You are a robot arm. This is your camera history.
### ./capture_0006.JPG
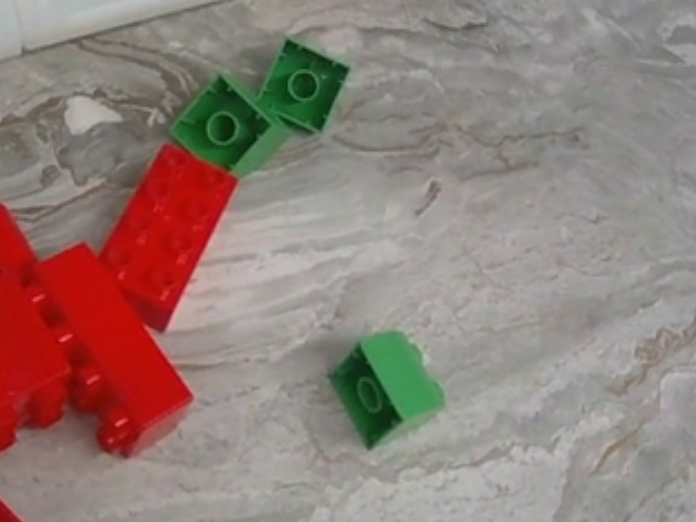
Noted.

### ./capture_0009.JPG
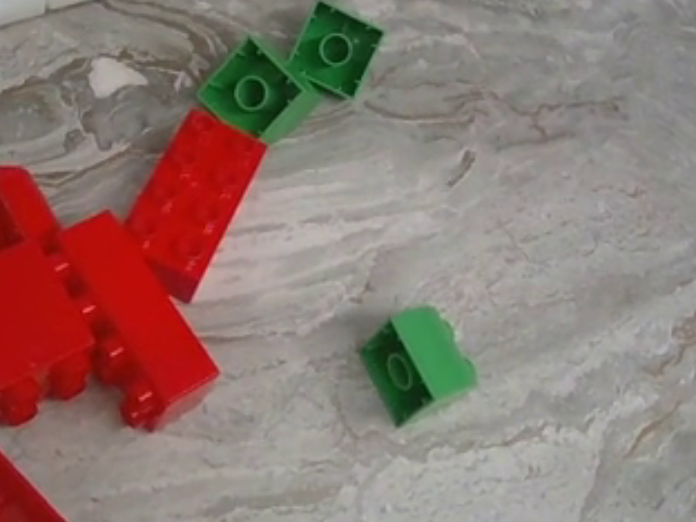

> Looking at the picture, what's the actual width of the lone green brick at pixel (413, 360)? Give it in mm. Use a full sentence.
In reality, the lone green brick at pixel (413, 360) is 34 millimeters wide.
